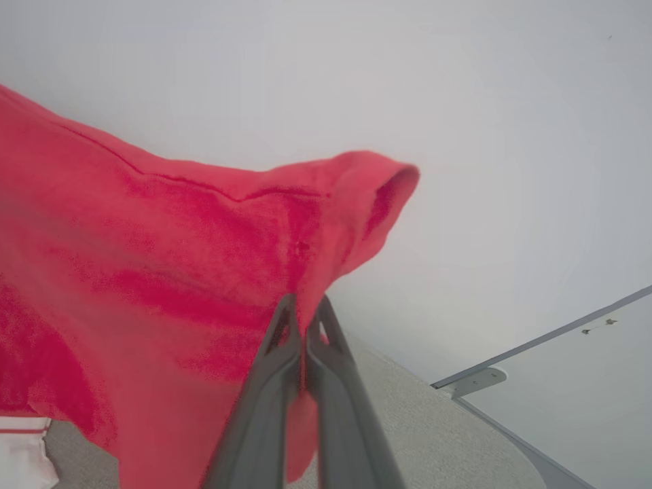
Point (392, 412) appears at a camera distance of 41.4 centimetres.
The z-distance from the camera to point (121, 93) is 44.1 centimetres.
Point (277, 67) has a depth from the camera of 37.0 centimetres.
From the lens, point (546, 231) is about 40.4 centimetres away.
